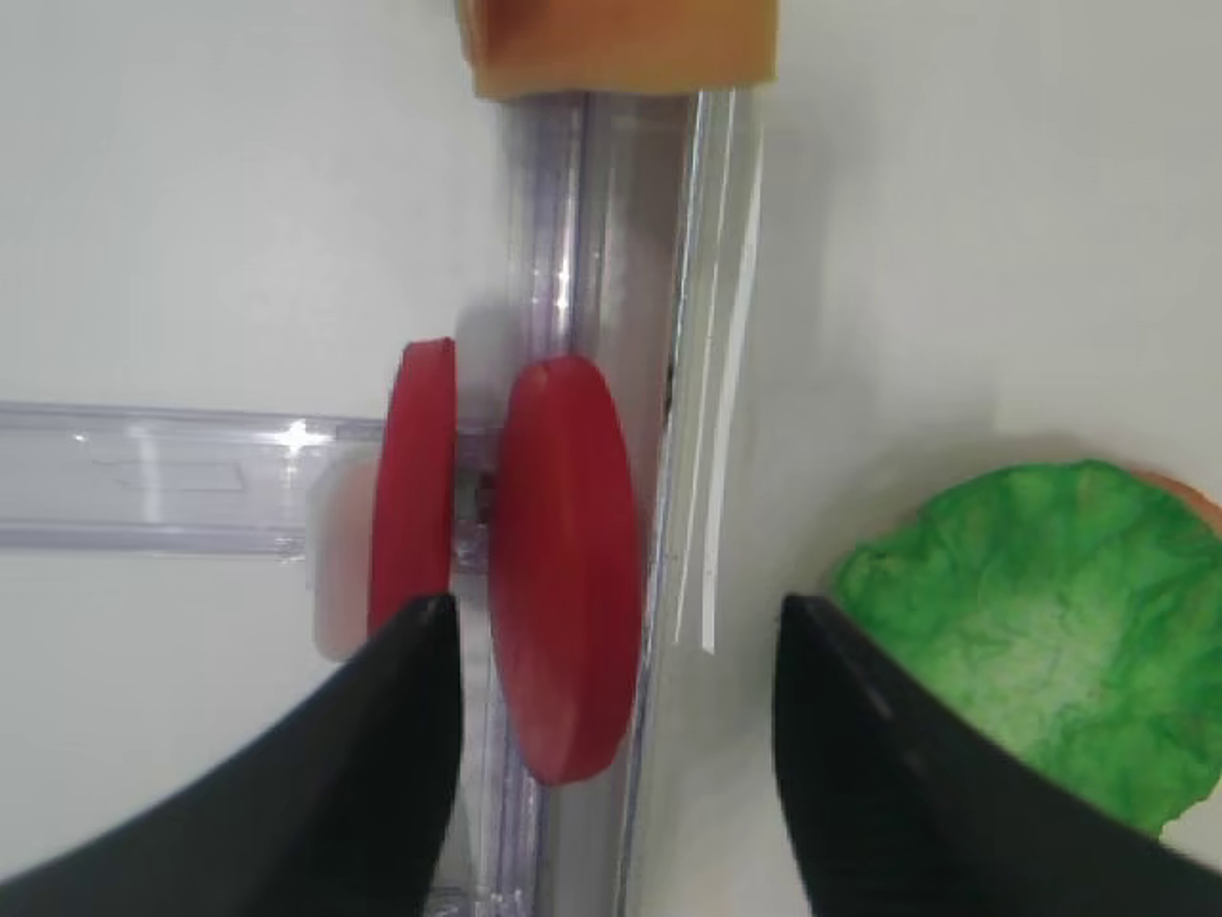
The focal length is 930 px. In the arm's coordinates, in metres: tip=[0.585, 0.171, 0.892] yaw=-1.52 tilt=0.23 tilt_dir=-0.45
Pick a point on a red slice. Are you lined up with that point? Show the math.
Red slice: pixel (566, 583)
Where the gripper would land: (595, 552)
Offset right in the image ≈ -0.004 m
Offset up in the image ≈ -0.007 m
Image right, in the arm's axes = (cos(yaw), sin(yaw)) = (cos(-1.52), sin(-1.52)) = (0.051, -0.999)
Image up, in the arm's axes = (-sin(yaw), cos(yaw)) = (0.999, 0.051)
Move = offset right * image right + offset up * image up = -0.004 * (0.051, -0.999) + (-0.007) * (0.999, 0.051) = (-0.007, 0.004) m
Goal = tip + move = (0.585, 0.171) + (-0.007, 0.004) = (0.578, 0.175) m
Distance to move = sqrt((-0.007)^2 + 0.004^2) = 0.008 m
Lined up (within 0.02 m)? 0.008 < 0.02, so yes
